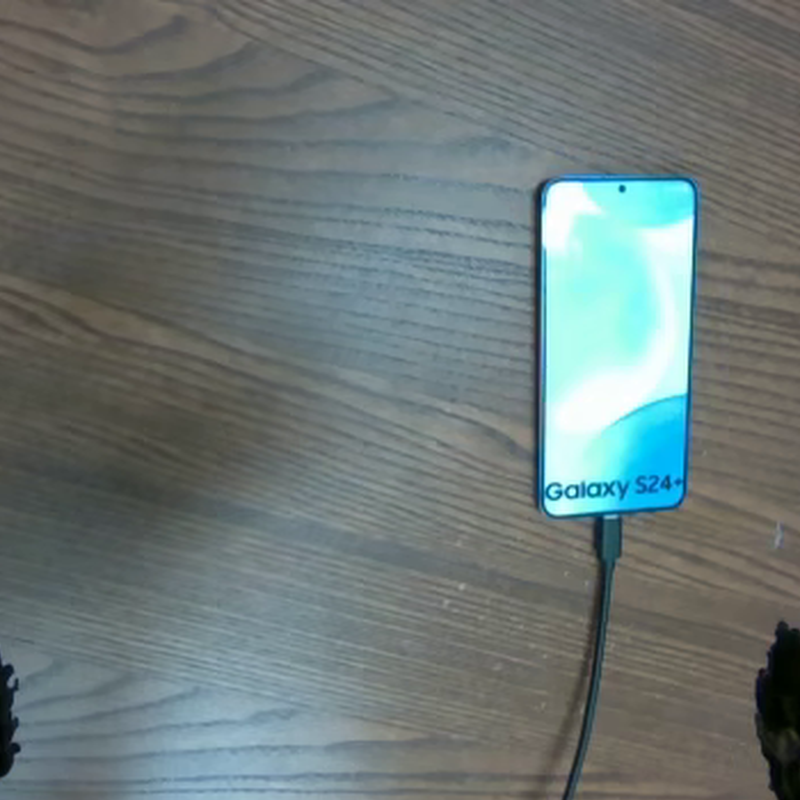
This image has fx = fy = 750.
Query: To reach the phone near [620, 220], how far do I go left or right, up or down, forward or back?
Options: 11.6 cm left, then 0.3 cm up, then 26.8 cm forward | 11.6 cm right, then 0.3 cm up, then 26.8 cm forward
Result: 11.6 cm right, then 0.3 cm up, then 26.8 cm forward
